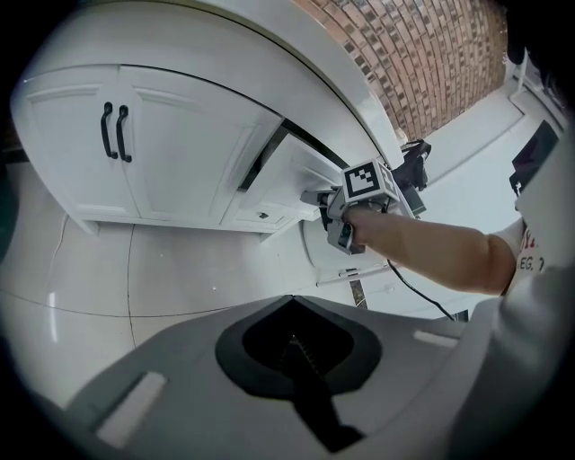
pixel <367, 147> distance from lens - 31.5 centimeters
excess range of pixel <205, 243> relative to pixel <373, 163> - 43.4 centimeters
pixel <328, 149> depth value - 31.4 centimeters
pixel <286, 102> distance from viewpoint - 19.3 centimeters
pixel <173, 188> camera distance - 29.8 centimeters
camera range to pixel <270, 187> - 31.0 centimeters
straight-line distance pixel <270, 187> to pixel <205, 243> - 51.6 centimeters
